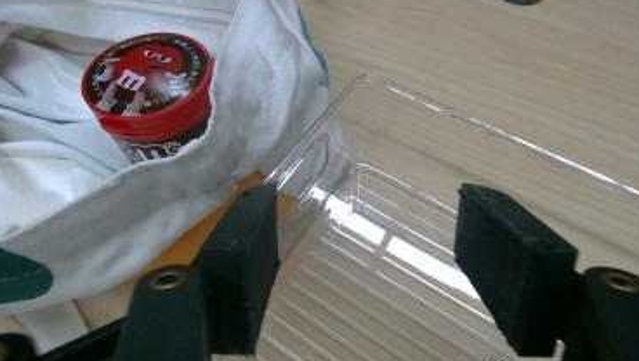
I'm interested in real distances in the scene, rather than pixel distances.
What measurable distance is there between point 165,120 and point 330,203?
0.352ft

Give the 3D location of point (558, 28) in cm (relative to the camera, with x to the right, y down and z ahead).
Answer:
(20.9, -13.3, 32.2)

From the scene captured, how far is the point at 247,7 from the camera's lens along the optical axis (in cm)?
16.7

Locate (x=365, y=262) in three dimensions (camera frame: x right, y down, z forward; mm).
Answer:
(27, 48, 218)

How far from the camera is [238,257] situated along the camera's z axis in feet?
0.231

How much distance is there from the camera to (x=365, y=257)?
0.220 m

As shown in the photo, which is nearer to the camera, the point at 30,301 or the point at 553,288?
the point at 553,288

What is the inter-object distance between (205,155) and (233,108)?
0.027m

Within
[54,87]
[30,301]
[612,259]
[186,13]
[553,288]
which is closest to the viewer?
[553,288]

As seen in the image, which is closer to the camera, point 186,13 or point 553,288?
point 553,288

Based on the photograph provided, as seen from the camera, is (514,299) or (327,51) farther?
(327,51)

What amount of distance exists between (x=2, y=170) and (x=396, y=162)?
24.5 cm

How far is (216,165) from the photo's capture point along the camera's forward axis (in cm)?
13.3

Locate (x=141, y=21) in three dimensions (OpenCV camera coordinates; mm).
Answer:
(-125, -112, 273)

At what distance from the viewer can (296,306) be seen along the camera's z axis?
207 millimetres

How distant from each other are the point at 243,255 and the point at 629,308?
6.6 cm

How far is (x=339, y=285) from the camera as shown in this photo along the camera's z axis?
21.2 cm

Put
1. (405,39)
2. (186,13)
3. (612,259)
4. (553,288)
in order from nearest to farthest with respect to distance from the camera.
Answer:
(553,288)
(612,259)
(186,13)
(405,39)

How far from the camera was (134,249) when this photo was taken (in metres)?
0.147

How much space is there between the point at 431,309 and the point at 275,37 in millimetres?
160

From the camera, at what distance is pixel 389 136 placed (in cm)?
26.6

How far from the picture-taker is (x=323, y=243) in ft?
0.740

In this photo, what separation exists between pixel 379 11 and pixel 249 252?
12.85 inches
